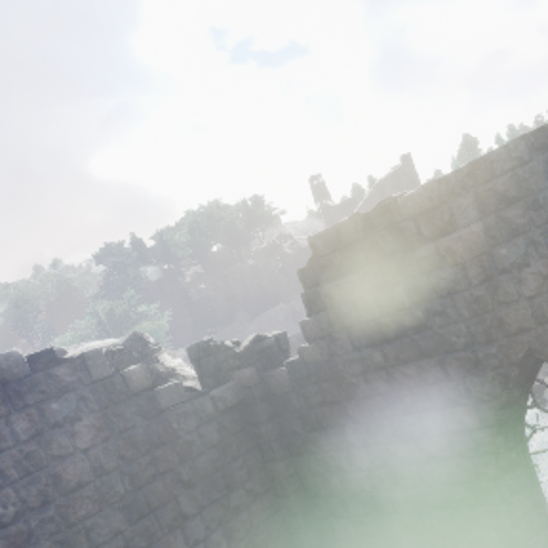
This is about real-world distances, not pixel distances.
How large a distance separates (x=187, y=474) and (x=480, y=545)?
16.0 ft

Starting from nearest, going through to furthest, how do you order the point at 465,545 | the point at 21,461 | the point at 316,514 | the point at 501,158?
the point at 501,158 → the point at 21,461 → the point at 465,545 → the point at 316,514

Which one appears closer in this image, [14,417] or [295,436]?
[14,417]

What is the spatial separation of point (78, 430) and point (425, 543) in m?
5.68

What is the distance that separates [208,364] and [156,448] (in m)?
2.28

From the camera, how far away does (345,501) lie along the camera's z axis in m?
10.5

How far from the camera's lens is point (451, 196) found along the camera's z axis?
27.2 feet

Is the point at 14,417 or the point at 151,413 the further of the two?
the point at 151,413

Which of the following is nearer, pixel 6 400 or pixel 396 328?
pixel 6 400

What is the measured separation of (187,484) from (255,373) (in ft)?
7.50

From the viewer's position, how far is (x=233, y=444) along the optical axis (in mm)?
10794

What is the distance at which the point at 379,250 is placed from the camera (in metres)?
9.20

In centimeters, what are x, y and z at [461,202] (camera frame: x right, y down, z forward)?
(259, -97, 821)

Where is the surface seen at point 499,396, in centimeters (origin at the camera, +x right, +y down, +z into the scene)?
(328, 179, 832)

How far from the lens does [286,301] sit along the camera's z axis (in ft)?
253

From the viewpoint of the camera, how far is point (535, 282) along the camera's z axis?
25.4ft

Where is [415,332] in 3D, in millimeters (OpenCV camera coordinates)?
(2173, 897, 9046)

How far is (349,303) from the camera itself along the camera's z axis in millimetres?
9746

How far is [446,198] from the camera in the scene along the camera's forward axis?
8.36 meters

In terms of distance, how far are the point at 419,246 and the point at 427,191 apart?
31.6 inches

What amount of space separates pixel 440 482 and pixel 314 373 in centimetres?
282

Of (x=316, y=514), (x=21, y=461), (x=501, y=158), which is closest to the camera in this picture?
(x=501, y=158)

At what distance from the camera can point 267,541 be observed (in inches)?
417
